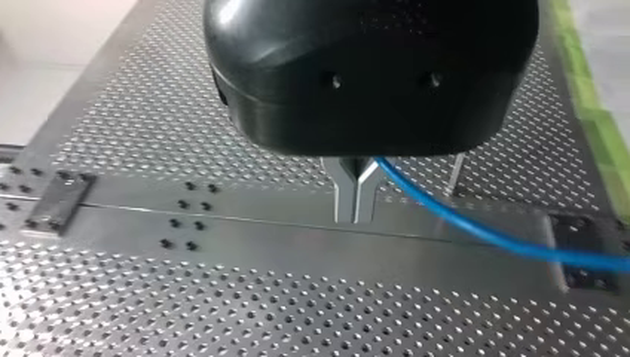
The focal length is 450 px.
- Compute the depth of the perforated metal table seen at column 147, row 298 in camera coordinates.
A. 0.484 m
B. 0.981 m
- A. 0.484 m
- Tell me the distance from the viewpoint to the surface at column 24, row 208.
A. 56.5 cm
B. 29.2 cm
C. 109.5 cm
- A. 56.5 cm
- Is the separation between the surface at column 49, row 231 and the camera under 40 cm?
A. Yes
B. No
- B. No
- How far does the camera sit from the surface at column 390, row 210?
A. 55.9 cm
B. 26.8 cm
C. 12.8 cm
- A. 55.9 cm
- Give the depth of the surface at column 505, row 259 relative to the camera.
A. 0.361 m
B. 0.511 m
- B. 0.511 m
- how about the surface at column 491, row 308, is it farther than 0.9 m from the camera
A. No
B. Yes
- A. No
